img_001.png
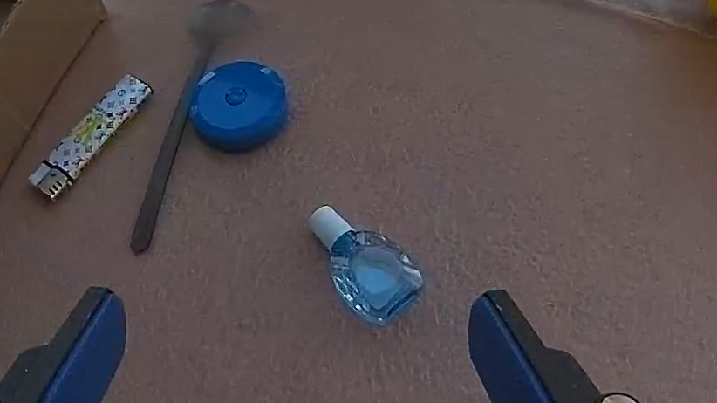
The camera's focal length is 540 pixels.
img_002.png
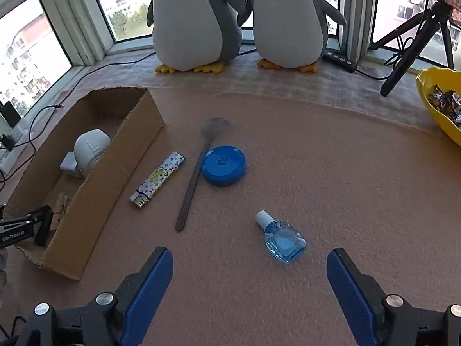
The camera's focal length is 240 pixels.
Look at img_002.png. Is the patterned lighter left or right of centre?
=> left
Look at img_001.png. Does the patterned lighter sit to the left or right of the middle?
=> left
